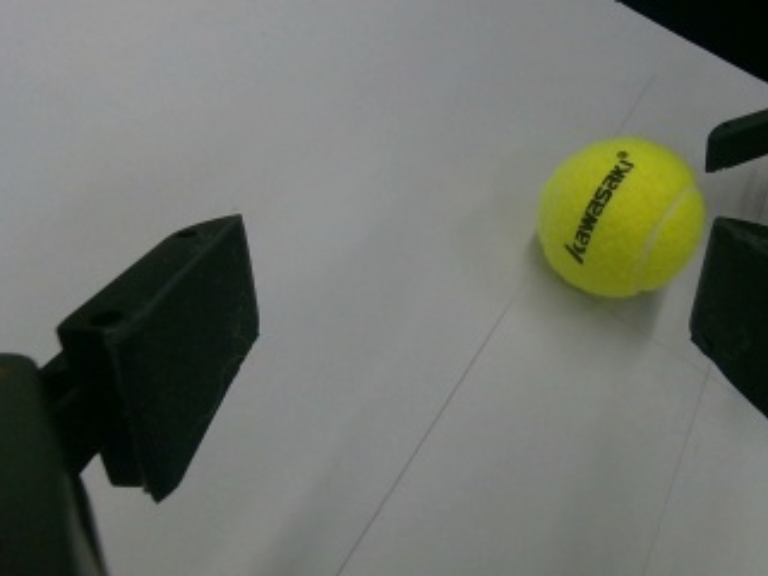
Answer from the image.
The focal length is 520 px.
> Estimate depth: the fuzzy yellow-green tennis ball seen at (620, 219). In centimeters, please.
19.3 centimeters
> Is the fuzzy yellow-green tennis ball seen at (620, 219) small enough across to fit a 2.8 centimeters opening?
No
